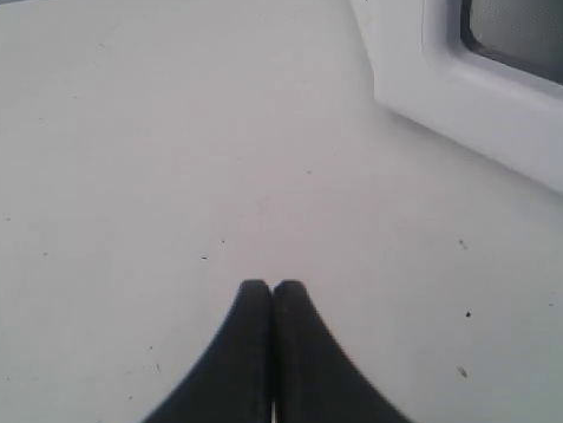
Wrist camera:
| the point at (136, 236) camera range | 32 cm. |
| the point at (530, 66) camera range | 27 cm. |
| the point at (99, 303) camera range | 30 cm. |
| the point at (61, 267) camera range | 31 cm. |
| the point at (143, 164) camera range | 36 cm. |
